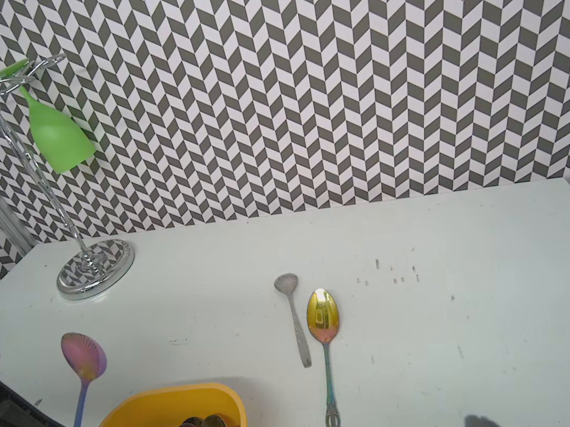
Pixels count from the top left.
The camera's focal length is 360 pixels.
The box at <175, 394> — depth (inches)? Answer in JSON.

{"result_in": 14.2}

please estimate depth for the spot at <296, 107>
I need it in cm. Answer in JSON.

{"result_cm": 60.4}

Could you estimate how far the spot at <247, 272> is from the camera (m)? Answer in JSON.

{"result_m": 0.578}

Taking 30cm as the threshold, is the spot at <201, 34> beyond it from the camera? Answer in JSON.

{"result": true}

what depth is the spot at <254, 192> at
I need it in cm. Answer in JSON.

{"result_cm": 69.9}

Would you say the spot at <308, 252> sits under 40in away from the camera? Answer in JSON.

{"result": true}

